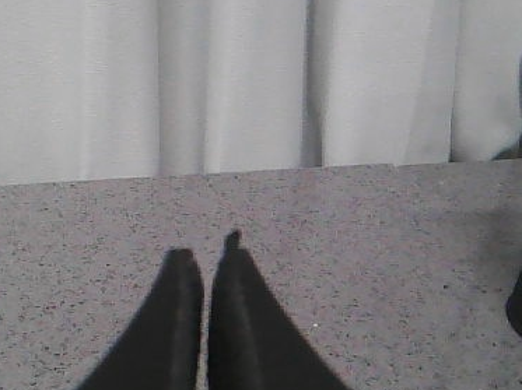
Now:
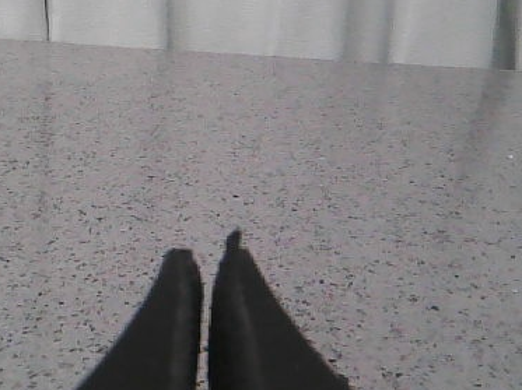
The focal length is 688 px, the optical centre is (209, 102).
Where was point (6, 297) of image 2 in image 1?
out of view
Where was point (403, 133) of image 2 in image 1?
hidden
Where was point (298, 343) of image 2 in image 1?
on the gripper
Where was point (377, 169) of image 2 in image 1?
hidden
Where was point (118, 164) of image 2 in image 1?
out of view
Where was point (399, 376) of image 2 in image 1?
out of view
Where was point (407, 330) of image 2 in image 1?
out of view
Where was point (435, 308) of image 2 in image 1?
out of view
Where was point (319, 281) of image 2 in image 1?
out of view
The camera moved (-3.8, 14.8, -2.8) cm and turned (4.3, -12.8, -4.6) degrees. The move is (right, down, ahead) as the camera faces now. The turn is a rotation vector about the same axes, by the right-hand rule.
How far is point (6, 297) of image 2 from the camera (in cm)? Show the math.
In image 1: out of view, so can't triangulate
Depth by eye ≈ 27.3 cm
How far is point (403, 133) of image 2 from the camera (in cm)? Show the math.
In image 1: hidden, so can't triangulate
Depth by eye ≈ 46.0 cm
